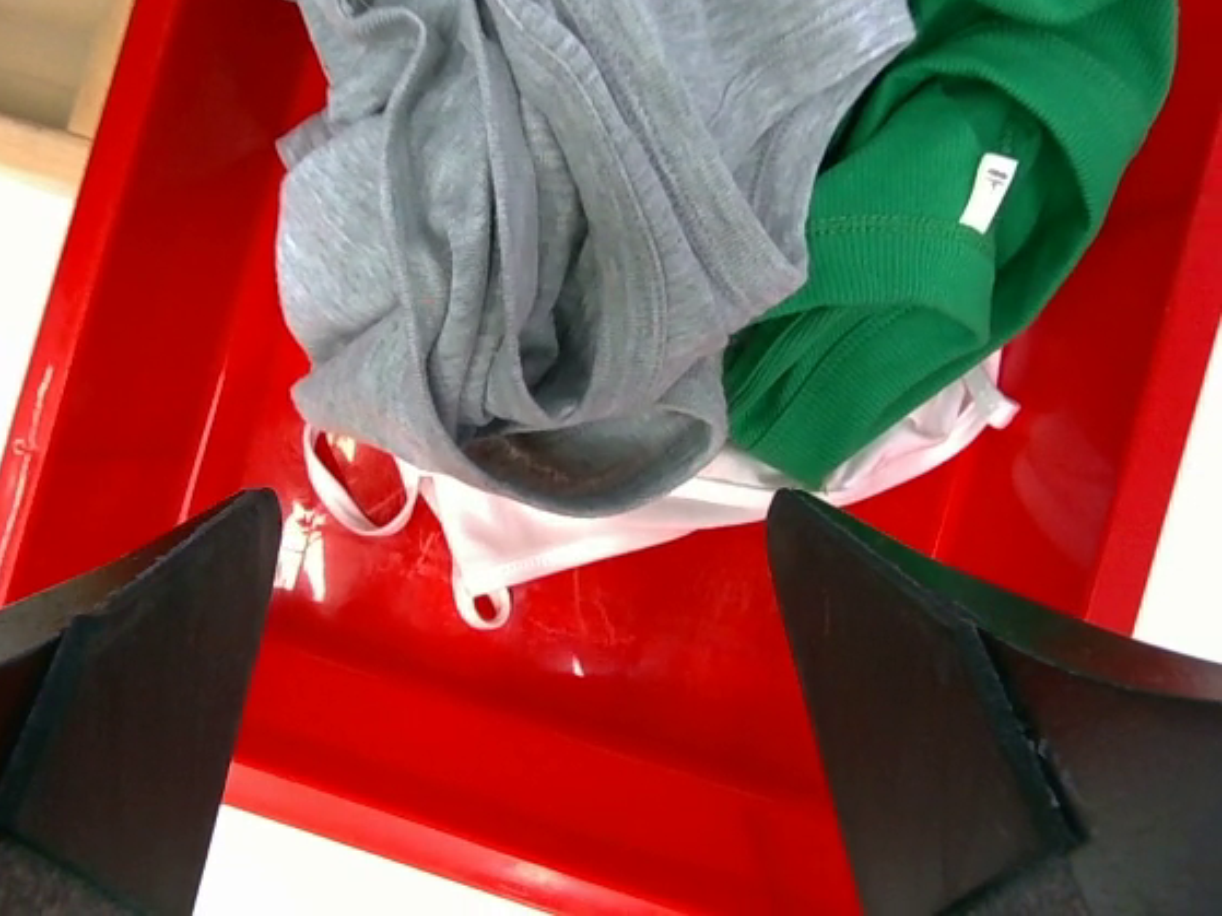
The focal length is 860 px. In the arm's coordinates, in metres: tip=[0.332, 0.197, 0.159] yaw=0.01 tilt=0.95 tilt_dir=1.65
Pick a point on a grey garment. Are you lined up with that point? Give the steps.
Grey garment: at (597, 68)
Spot straight below the gripper: (549, 499)
Offset right in the picture ≈ 0.014 m
Offset up in the picture ≈ 0.084 m
Picture right, in the arm's axes = (cos(yaw), sin(yaw)) = (cos(0.01), sin(0.01)) = (1.000, 0.010)
Picture up, in the arm's axes = (-sin(yaw), cos(yaw)) = (-0.010, 1.000)
Move = offset right × picture right + offset up × picture up = 0.014 × (1.000, 0.010) + 0.084 × (-0.010, 1.000) = (0.013, 0.084) m
Target = tip + move = (0.332, 0.197) + (0.013, 0.084) = (0.345, 0.281) m
Length of the move = √(0.013² + 0.084²) = 0.085 m
Lined up (within 0.02 m)? 0.085 ≥ 0.02, so no
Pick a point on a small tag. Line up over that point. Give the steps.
Small tag: at (995, 167)
Spot straight below the gripper: (549, 499)
Offset right in the picture ≈ 0.110 m
Offset up in the picture ≈ 0.081 m
Picture right, in the arm's axes = (cos(yaw), sin(yaw)) = (cos(0.01), sin(0.01)) = (1.000, 0.010)
Picture up, in the arm's axes = (-sin(yaw), cos(yaw)) = (-0.010, 1.000)
Move = offset right × picture right + offset up × picture up = 0.110 × (1.000, 0.010) + 0.081 × (-0.010, 1.000) = (0.109, 0.082) m
Target = tip + move = (0.332, 0.197) + (0.109, 0.082) = (0.441, 0.279) m
Length of the move = √(0.109² + 0.082²) = 0.136 m
Lined up already (within 0.02 m)? 0.136 ≥ 0.02, so no
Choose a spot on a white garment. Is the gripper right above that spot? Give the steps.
White garment: at (506, 543)
Spot straight below the gripper: (549, 499)
Offset right in the picture ≈ -0.020 m
Offset up in the picture ≈ -0.016 m
Picture right, in the arm's axes = (cos(yaw), sin(yaw)) = (cos(0.01), sin(0.01)) = (1.000, 0.010)
Picture up, in the arm's axes = (-sin(yaw), cos(yaw)) = (-0.010, 1.000)
Move = offset right × picture right + offset up × picture up = -0.020 × (1.000, 0.010) + (-0.016) × (-0.010, 1.000) = (-0.020, -0.016) m
Target = tip + move = (0.332, 0.197) + (-0.020, -0.016) = (0.312, 0.181) m
Length of the move = √((-0.020)² + (-0.016)²) = 0.026 m
Lined up (within 0.02 m)? 0.026 ≥ 0.02, so no
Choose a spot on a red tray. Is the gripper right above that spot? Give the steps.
Red tray: at (602, 753)
Spot straight below the gripper: (549, 499)
Offset right in the picture ≈ 0.009 m
Offset up in the picture ≈ -0.085 m
Picture right, in the arm's axes = (cos(yaw), sin(yaw)) = (cos(0.01), sin(0.01)) = (1.000, 0.010)
Picture up, in the arm's axes = (-sin(yaw), cos(yaw)) = (-0.010, 1.000)
Move = offset right × picture right + offset up × picture up = 0.009 × (1.000, 0.010) + (-0.085) × (-0.010, 1.000) = (0.010, -0.085) m
Target = tip + move = (0.332, 0.197) + (0.010, -0.085) = (0.342, 0.112) m
Length of the move = √(0.010² + (-0.085)²) = 0.086 m
Lined up (within 0.02 m)? 0.086 ≥ 0.02, so no
